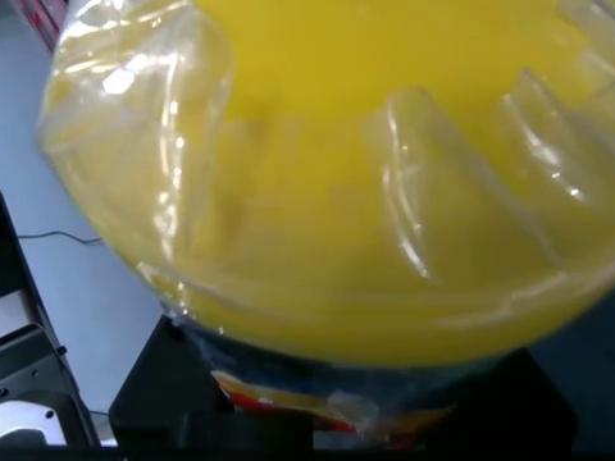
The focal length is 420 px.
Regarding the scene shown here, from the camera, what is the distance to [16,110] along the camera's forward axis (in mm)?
1776

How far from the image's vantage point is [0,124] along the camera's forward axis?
1734 mm

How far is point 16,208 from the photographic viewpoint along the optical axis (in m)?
1.486

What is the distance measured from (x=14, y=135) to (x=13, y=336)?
166.0 centimetres

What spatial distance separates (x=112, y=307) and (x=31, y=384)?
87.7cm

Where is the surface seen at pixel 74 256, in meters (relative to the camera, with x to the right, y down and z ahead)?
(-0.772, 0.088, 1.344)

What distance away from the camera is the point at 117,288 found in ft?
4.146

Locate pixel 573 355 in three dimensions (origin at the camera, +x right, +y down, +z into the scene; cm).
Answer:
(14.8, 7.0, 24.5)

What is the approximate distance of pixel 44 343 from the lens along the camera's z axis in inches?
16.92

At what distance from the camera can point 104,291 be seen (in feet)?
4.143

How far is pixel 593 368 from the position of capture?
0.241 meters

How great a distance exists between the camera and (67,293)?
1.272m

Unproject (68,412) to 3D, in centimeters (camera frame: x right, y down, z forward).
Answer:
(-23.5, 18.0, 39.7)

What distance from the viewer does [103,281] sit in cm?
128.3
